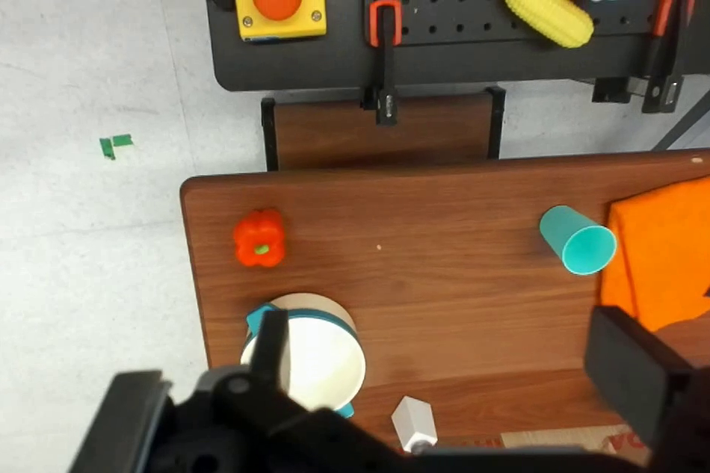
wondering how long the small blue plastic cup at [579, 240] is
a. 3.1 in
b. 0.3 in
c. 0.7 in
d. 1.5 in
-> a
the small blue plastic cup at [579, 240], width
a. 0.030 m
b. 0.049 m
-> b
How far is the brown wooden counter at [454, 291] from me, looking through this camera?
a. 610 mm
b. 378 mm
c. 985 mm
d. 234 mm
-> a
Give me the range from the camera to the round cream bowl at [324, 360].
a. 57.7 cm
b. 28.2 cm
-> a
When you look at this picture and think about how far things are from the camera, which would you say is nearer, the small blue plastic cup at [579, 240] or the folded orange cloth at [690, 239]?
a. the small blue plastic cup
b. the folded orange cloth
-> a
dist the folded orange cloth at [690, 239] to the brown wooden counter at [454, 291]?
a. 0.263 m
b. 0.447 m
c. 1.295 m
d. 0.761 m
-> a
